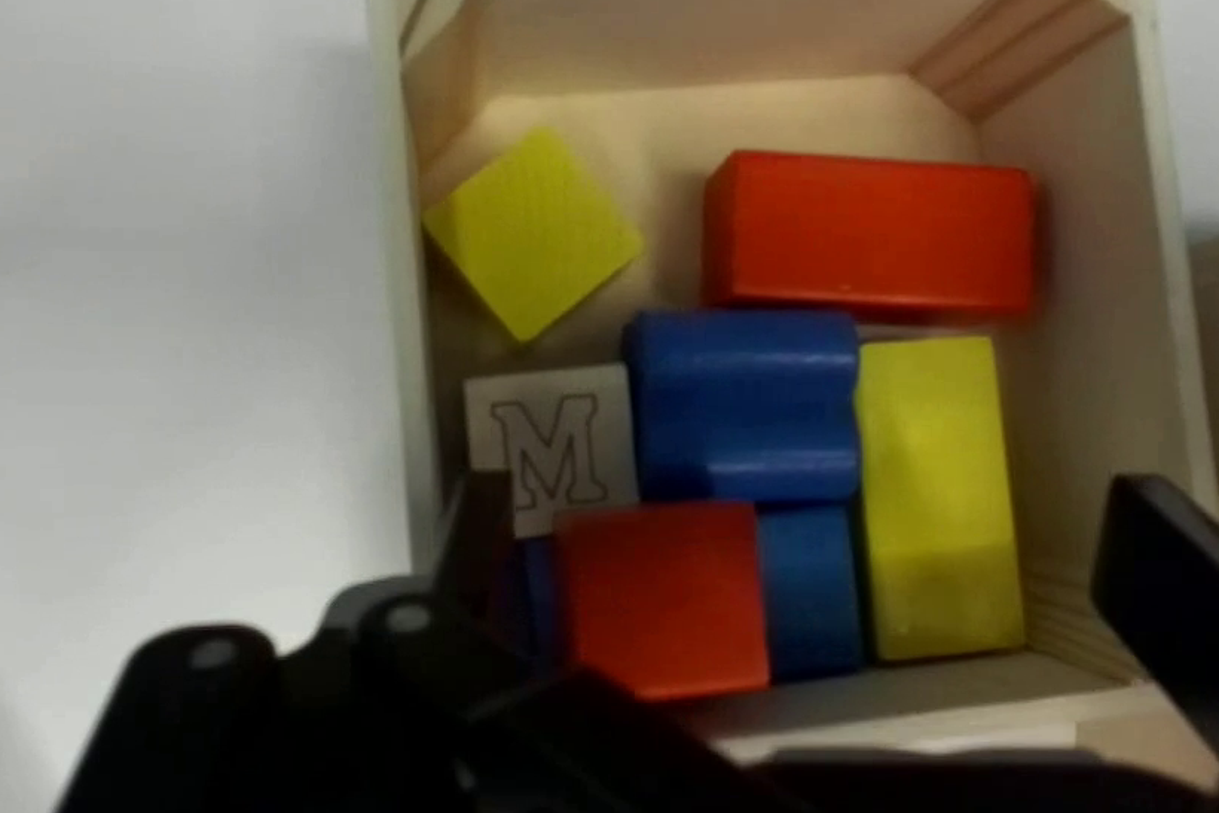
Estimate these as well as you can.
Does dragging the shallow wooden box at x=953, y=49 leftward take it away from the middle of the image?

no

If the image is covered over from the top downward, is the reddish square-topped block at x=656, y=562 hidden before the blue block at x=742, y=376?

no

